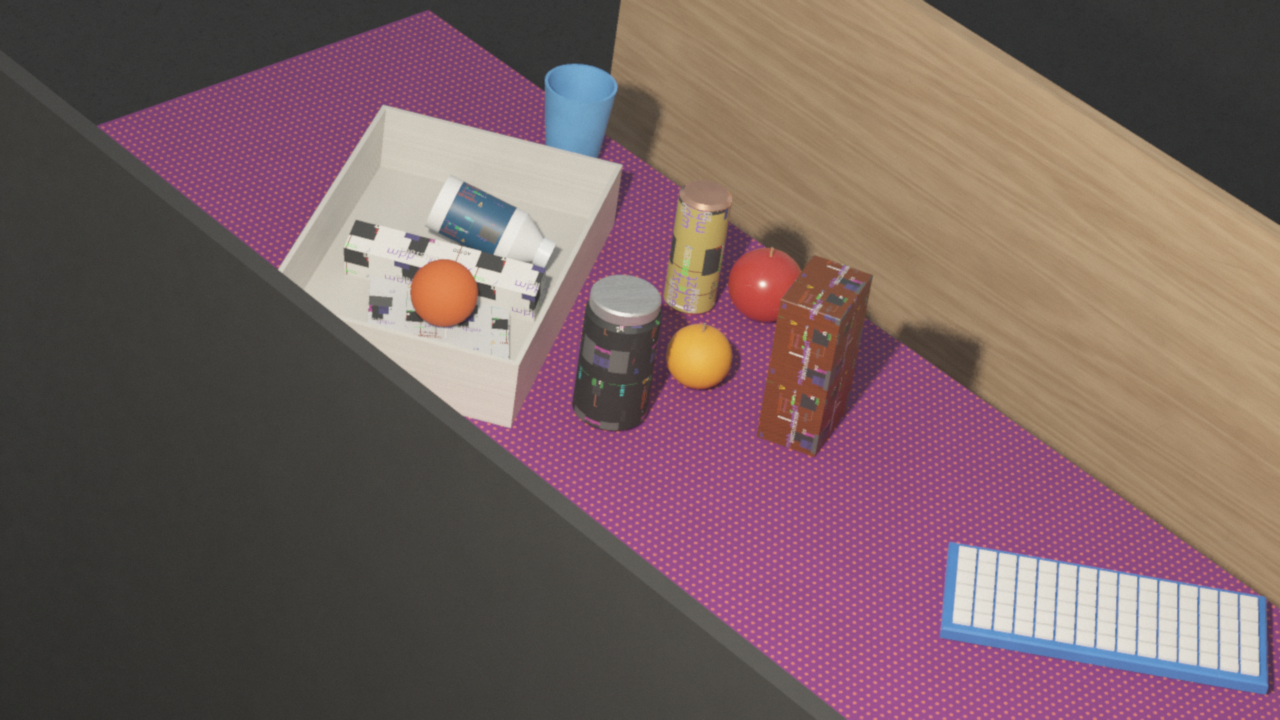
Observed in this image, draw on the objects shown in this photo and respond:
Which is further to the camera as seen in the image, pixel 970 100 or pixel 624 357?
pixel 970 100

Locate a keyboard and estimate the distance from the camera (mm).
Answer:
(1105,618), 3452 mm

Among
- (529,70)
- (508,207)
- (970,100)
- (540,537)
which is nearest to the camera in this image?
(540,537)

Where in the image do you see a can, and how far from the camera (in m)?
(697, 247), 3.739 m

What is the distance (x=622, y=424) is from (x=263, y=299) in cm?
45.1

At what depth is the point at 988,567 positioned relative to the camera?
3491mm

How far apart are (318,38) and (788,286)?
7.112 feet

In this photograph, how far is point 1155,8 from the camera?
243.38 inches

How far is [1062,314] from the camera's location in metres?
4.08

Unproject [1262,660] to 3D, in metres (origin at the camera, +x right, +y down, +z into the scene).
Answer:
(0.570, 0.275, 3.435)

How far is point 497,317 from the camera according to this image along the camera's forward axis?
3.73 meters

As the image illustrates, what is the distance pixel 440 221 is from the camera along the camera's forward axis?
3767 mm

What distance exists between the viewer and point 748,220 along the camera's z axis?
174.02 inches

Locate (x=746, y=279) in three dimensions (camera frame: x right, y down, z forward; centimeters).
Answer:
(10.7, -8.1, 375.8)

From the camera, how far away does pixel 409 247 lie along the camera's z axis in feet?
12.27

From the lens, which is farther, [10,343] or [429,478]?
[10,343]

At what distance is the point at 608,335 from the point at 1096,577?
51.1cm

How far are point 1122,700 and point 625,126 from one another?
1.37m

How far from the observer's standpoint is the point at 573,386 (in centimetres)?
366.9
